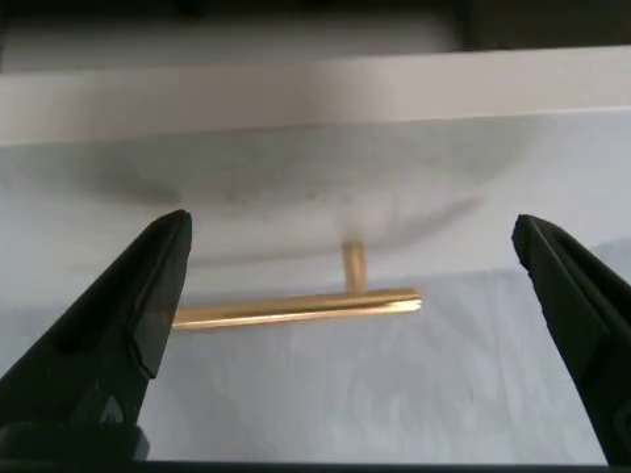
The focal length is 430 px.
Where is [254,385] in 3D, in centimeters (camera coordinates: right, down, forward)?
(-8.9, 21.8, 62.8)

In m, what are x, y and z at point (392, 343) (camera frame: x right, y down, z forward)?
(0.115, 0.160, 0.637)

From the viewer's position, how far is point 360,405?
0.61 meters

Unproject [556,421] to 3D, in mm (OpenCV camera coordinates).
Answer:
(352, 270, 614)

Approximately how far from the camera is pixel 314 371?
63.0 cm

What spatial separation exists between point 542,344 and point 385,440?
0.28 metres

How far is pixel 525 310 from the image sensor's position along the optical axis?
0.65 m

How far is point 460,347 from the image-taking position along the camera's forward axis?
2.086 ft

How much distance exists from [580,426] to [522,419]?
8.4cm

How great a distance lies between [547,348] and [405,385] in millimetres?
226

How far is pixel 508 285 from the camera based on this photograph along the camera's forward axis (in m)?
0.66

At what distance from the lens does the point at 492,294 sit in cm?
65.8

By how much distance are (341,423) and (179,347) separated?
0.862 feet

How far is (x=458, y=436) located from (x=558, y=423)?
0.15 metres

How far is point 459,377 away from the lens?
62.3 centimetres

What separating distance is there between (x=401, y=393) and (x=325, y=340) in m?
0.13

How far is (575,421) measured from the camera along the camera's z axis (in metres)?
0.61

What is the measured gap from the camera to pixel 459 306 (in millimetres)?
651
